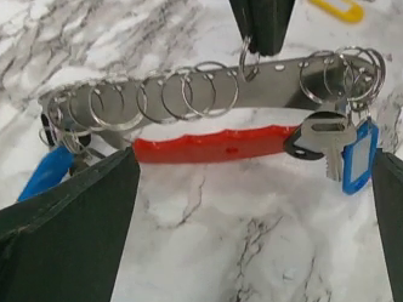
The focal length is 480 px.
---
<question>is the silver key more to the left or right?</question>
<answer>right</answer>
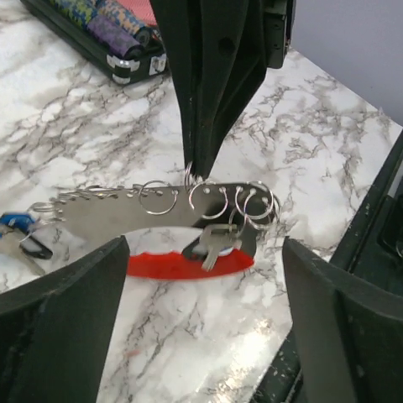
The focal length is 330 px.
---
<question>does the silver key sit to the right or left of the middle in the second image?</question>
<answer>left</answer>
